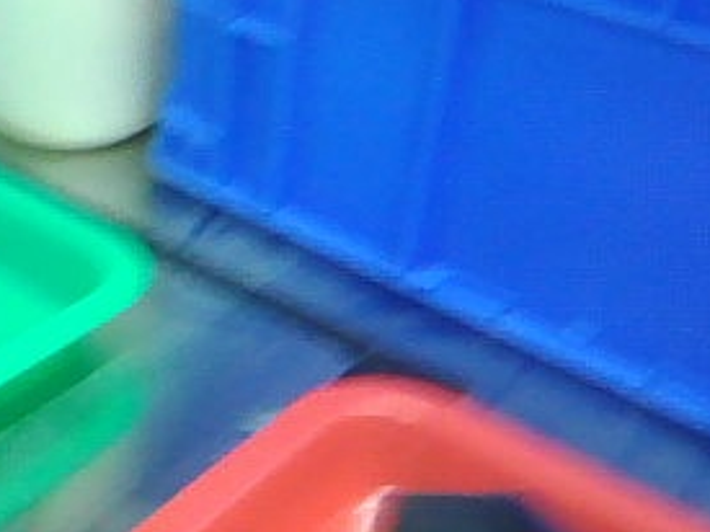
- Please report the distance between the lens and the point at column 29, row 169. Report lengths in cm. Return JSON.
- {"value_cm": 55.9}
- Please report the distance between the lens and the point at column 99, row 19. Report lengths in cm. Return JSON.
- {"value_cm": 53.8}
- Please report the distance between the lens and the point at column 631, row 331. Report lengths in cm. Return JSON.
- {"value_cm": 46.7}
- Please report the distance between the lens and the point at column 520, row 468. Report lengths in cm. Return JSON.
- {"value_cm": 38.7}
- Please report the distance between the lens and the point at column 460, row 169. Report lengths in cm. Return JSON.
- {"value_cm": 47.8}
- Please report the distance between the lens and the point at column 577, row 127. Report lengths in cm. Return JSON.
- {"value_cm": 44.5}
